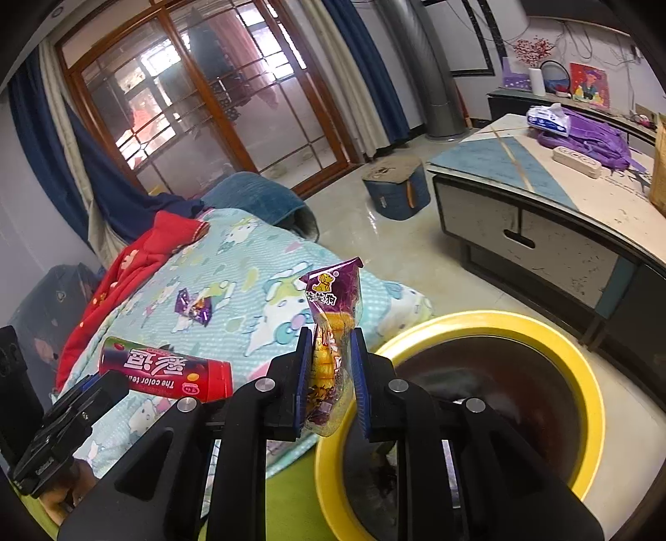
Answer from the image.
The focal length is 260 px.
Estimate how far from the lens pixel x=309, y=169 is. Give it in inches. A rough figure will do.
Around 82 in.
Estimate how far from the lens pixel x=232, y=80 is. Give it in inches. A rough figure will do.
Around 56 in.
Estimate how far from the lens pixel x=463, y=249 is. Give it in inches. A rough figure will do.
Around 34 in.
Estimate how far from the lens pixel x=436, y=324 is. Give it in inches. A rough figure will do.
Around 10 in.
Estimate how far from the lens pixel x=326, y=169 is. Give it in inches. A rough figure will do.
Around 83 in.
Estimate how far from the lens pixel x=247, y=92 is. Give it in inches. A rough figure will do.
Around 60 in.
